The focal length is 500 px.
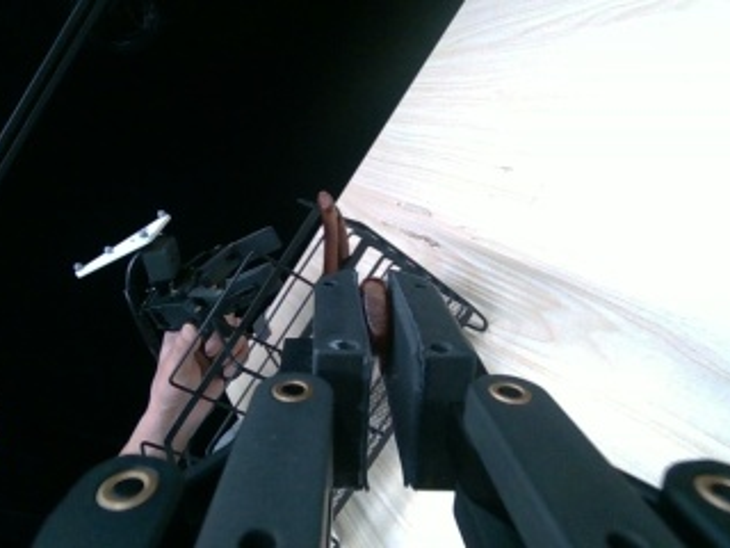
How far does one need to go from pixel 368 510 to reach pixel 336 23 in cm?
100.0

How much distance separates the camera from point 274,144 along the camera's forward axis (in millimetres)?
1097

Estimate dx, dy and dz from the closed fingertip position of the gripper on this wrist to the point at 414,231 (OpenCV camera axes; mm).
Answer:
(46, -46, 357)

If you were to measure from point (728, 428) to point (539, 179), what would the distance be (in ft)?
0.686

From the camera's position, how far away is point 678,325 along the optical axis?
10.75 inches

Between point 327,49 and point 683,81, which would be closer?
point 683,81

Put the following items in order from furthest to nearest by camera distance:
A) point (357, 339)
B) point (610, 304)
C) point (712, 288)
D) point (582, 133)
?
point (582, 133) → point (610, 304) → point (712, 288) → point (357, 339)

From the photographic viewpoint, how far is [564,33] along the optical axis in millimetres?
448

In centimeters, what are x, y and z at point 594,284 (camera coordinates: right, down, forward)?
(13.9, 0.6, 31.7)

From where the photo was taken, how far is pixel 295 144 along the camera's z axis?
1114 mm

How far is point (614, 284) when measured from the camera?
1.008ft

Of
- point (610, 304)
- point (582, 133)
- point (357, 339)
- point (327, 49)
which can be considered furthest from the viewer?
point (327, 49)

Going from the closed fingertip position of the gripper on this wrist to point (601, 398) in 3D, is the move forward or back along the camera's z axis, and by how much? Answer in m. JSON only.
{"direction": "forward", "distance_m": 0.169}

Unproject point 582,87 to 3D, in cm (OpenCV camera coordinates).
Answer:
(16.9, -14.5, 40.2)

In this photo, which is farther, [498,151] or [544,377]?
[498,151]

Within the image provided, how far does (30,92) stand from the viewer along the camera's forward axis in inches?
32.32

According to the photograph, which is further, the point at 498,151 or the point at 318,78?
the point at 318,78

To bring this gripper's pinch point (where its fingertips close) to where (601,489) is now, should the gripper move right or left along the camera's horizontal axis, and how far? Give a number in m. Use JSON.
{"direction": "right", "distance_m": 0.026}

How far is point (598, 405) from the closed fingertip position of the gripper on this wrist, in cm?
22.2

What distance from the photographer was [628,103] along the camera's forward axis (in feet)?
1.191

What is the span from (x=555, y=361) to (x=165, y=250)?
0.315 m

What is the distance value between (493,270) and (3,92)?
0.915 metres

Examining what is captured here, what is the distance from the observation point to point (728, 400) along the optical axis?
243 mm

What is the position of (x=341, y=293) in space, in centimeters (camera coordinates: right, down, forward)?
(-0.5, 0.4, 10.4)

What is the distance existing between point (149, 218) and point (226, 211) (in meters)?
0.168

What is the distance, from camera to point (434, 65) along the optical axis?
1.937 feet

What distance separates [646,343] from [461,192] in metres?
0.209
